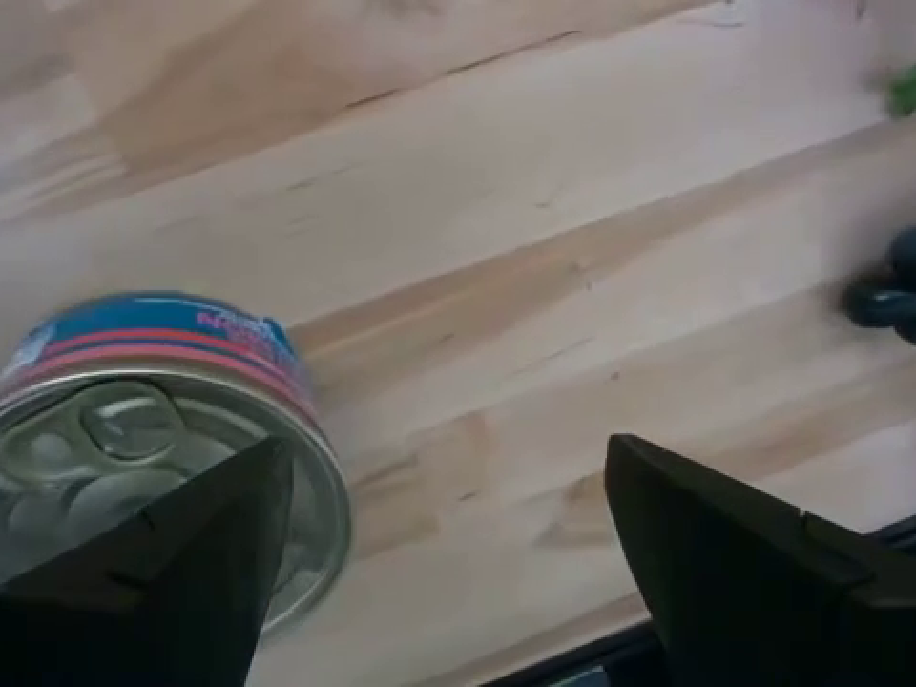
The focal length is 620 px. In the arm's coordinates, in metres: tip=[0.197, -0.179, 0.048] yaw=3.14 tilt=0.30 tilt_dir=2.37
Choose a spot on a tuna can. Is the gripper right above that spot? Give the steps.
Tuna can: at (157, 378)
Spot straight below the gripper: (386, 302)
Error right in the picture ~ -0.051 m
Error up in the picture ~ 0.011 m, after correcting for the viewing angle (in raw pixels, the point is below the landing spot)
Picture right, in the arm's axes = (cos(yaw), sin(yaw)) = (cos(3.14), sin(3.14)) = (-1.000, 0.002)
Picture up, in the arm's axes = (-sin(yaw), cos(yaw)) = (-0.002, -1.000)
Move = error right * picture right + error up * picture up = -0.051 * (-1.000, 0.002) + 0.011 * (-0.002, -1.000) = (0.051, -0.011) m
New position = tip + move = (0.197, -0.179) + (0.051, -0.011) = (0.248, -0.190) m
Length of the move = sqrt(0.051**2 + (-0.011)**2) = 0.052 m
Lined up (within 0.02 m)? 0.052 >= 0.02, so no
